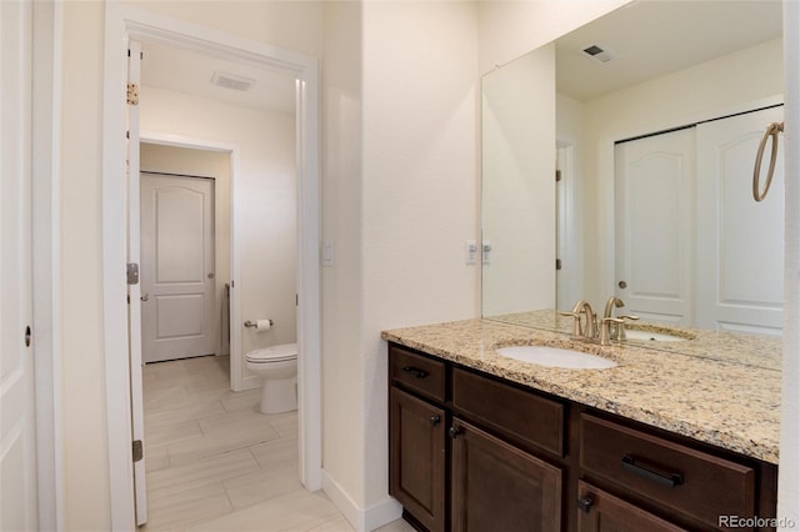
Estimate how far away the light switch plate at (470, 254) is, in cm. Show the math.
Opposite edges: (471, 239), (471, 265)
Real size ~ 13.3 cm
Apparent size = 265 - 239 = 26 px
Focal length ~ 400 px
Depth = focal length * real size / apparent size = 400 * 13.3 / 26 = 204.6 cm
